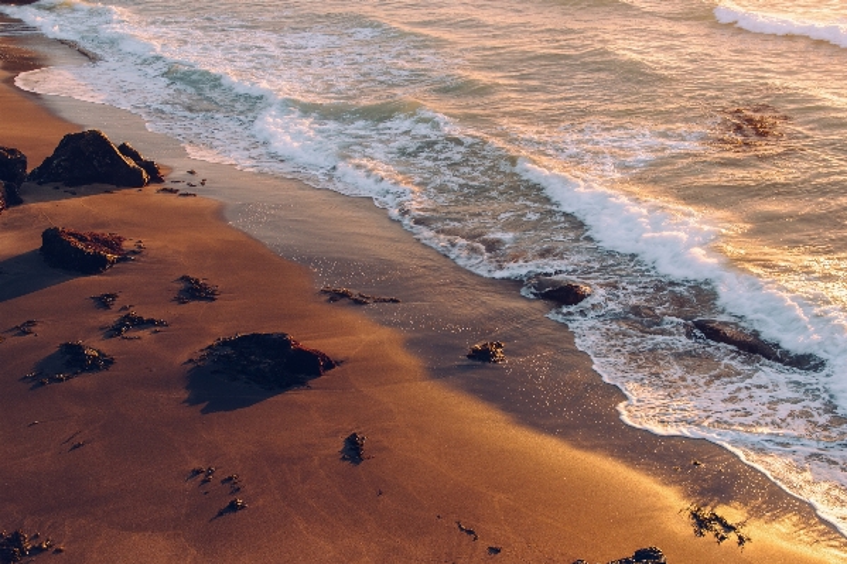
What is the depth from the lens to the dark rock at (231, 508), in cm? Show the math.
Edges: (217, 514), (247, 503)
True size across the line of sight ≈ 21.4 cm
Size in the image = √((247 − 217)² + (514 − 503)²) = 32 px
Focal length ≈ 790 px
Depth = focal length × true size / size in the image = 790 × 21.4 / 32 = 528.3 cm
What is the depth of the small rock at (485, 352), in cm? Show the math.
Edges: (466, 355), (504, 355)
True size across the line of sight ≈ 36.3 cm
Size in the image = 504 − 466 = 38 px
Depth = focal length × true size / size in the image = 790 × 36.3 / 38 = 754.7 cm
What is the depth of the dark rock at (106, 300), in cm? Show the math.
Edges: (90, 298), (118, 298)
True size across the line of sight ≈ 27.5 cm
Size in the image = 118 − 90 = 28 px
Depth = focal length × true size / size in the image = 790 × 27.5 / 28 = 775.9 cm
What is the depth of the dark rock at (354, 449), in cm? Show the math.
Edges: (355, 432), (355, 463)
True size across the line of sight ≈ 23.8 cm
Size in the image = 463 − 432 = 31 px
Depth = focal length × true size / size in the image = 790 × 23.8 / 31 = 606.5 cm
